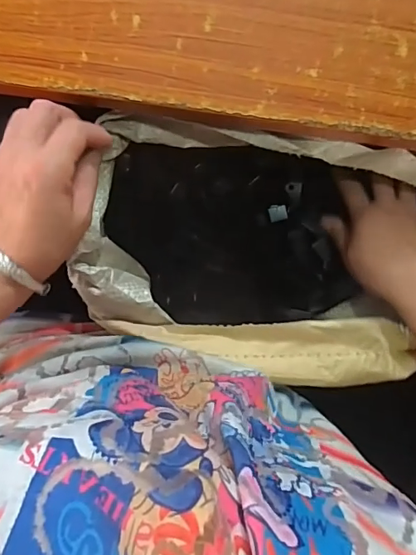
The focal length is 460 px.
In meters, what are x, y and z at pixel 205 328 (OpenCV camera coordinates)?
(-0.003, 0.040, 0.397)

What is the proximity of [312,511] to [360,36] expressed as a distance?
33.2 cm

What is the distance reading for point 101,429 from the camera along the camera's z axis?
0.241 meters

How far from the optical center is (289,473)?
10.64 inches

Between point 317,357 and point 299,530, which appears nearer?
point 299,530

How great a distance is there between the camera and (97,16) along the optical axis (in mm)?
327

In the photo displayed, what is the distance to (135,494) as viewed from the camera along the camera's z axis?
0.222 meters

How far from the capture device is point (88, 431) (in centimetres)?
23.6

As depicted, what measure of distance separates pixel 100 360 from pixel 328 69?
29.2cm

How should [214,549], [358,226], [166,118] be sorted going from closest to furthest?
[214,549] → [166,118] → [358,226]

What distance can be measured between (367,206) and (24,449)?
37.7cm

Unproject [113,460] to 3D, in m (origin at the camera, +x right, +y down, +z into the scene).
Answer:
(-0.045, 0.083, 0.228)

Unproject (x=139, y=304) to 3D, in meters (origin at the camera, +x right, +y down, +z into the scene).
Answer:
(-0.058, 0.021, 0.393)

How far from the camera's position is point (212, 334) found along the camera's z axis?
39.4 cm

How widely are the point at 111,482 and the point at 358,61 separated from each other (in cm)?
34.0

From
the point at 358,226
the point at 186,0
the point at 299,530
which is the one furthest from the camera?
the point at 358,226

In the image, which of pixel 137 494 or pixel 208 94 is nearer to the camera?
pixel 137 494

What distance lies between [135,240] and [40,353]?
151 mm

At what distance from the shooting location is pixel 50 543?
19.5 cm

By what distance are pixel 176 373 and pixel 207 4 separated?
29.2 centimetres

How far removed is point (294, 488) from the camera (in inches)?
10.09

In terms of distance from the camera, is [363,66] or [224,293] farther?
[224,293]

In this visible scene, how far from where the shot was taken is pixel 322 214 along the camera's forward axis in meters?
0.515
